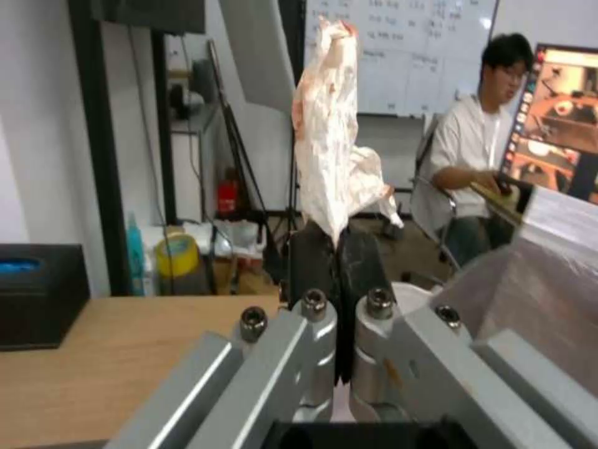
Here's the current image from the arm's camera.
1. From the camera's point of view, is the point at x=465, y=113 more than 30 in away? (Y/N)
Y
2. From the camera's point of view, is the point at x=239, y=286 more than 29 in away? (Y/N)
Y
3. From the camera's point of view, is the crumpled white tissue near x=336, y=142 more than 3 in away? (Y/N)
Y
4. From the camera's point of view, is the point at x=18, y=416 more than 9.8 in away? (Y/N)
Y
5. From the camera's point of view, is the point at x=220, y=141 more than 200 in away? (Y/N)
N
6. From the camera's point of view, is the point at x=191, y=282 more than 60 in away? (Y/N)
N
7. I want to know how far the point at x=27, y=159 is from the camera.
That's 22.8 in.
